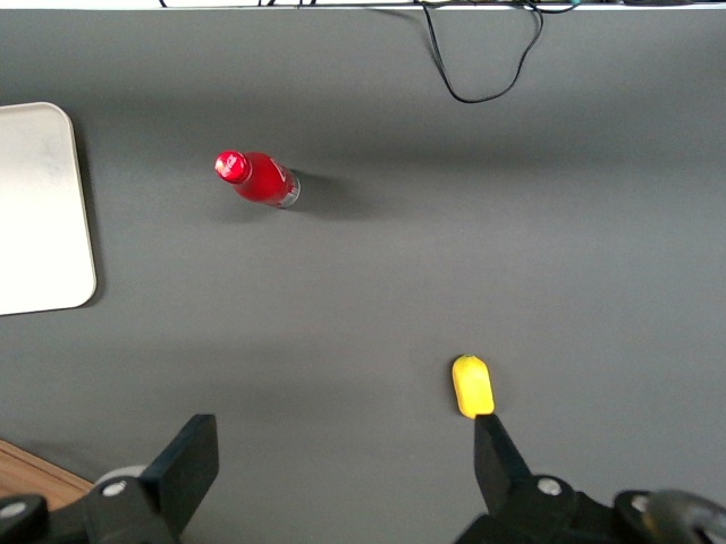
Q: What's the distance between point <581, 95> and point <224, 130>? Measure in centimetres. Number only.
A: 47
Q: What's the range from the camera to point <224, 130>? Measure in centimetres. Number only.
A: 59
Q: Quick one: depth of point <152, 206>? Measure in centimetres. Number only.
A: 60
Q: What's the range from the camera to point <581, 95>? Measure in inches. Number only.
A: 23
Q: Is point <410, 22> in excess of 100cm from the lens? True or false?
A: False
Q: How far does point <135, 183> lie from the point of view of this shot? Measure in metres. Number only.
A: 0.60
